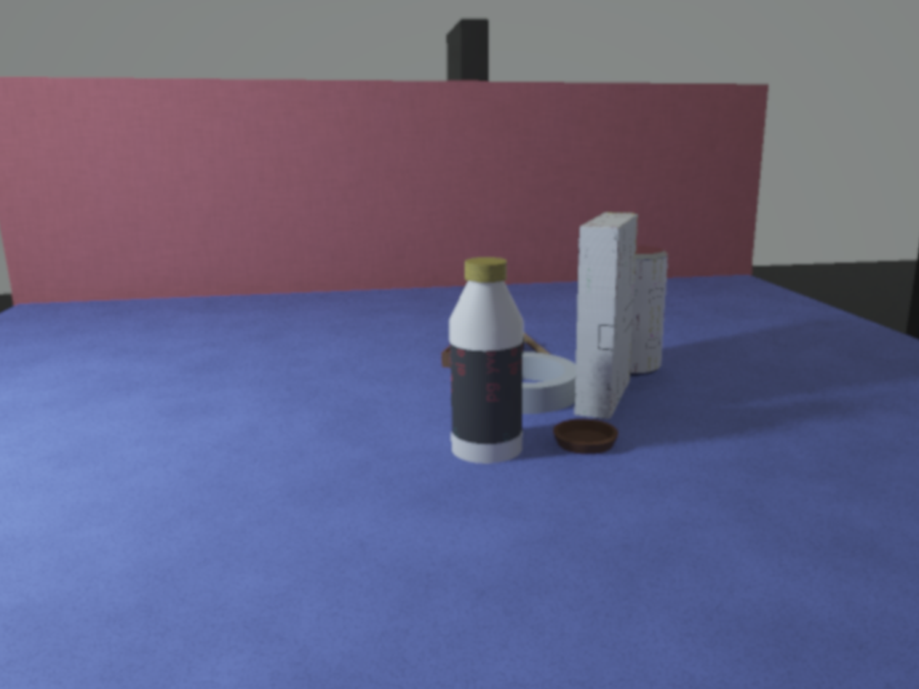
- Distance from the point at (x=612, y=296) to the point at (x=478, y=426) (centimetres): 16
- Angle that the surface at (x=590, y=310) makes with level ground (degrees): 90
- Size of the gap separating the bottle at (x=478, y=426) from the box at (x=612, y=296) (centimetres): 7
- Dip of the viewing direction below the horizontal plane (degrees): 17
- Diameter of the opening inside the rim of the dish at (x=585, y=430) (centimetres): 4
